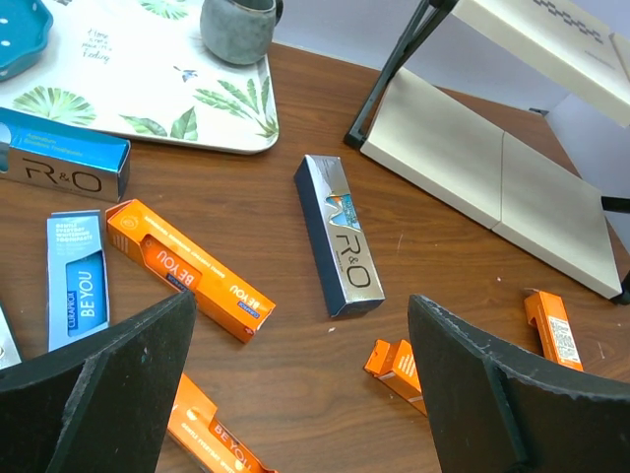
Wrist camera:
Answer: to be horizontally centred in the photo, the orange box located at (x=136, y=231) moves right.
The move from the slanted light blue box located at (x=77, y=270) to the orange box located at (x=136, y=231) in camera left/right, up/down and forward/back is 35 mm right, 32 mm up and 26 mm forward.
